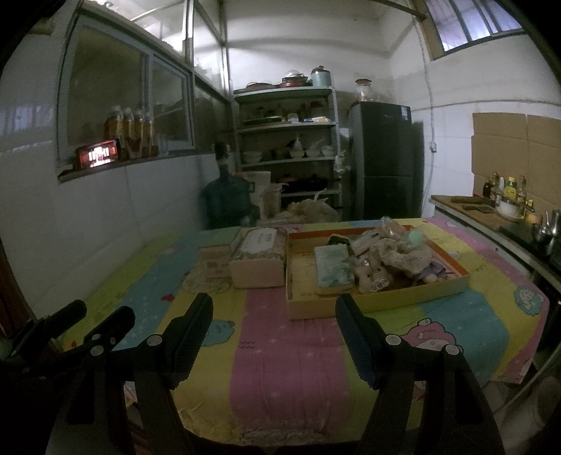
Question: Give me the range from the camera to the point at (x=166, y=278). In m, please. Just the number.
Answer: 0.40

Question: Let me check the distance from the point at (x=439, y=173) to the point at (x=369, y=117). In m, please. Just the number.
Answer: 0.86

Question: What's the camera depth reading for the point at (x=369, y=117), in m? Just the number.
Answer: 1.59

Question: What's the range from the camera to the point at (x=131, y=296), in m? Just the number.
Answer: 0.34

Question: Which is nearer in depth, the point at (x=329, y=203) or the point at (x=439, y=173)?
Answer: point at (x=439, y=173)

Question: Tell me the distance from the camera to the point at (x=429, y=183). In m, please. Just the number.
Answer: 1.74

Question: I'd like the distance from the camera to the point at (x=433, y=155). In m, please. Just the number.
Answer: 1.57

